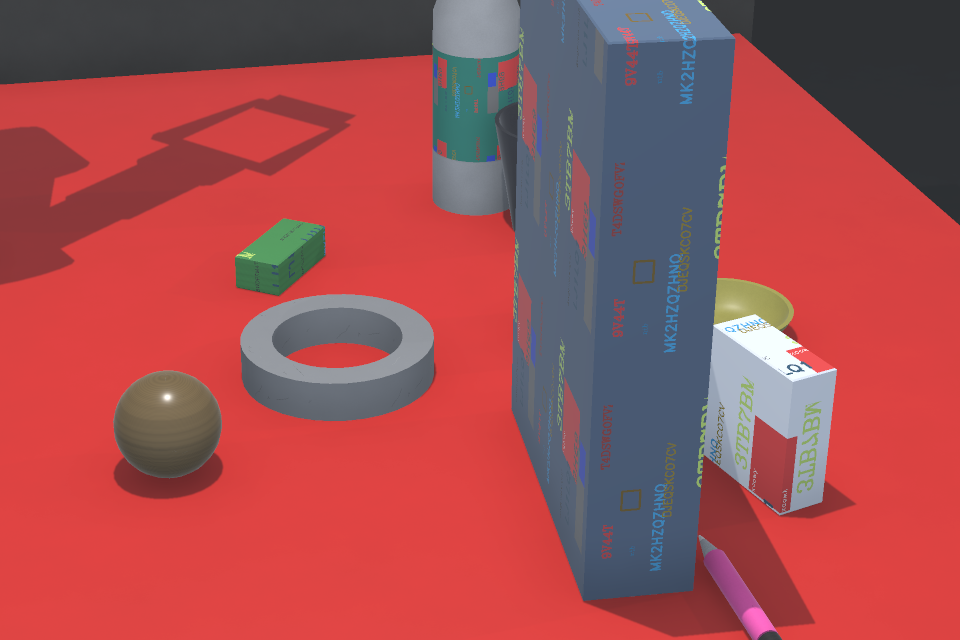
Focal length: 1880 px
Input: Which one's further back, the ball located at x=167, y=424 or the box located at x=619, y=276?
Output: The ball, it's more distant.
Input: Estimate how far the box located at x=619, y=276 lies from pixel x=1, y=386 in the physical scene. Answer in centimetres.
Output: 43.0 cm
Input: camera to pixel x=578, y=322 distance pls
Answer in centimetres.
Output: Roughly 87.4 cm from the viewpoint.
